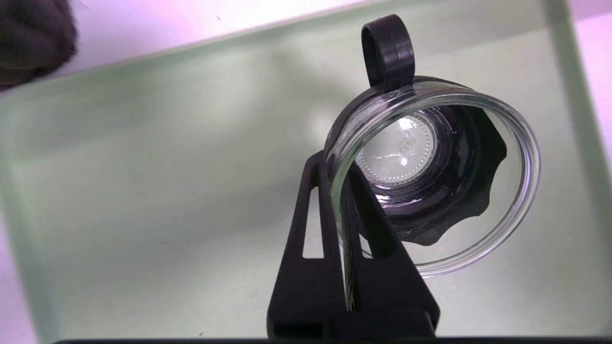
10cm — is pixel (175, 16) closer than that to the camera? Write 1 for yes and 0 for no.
0
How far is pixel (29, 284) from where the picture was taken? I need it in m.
0.197
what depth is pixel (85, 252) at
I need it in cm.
19.9
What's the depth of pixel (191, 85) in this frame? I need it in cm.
20.4
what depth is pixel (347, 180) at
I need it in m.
0.105
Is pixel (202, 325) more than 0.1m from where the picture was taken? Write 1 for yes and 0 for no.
1
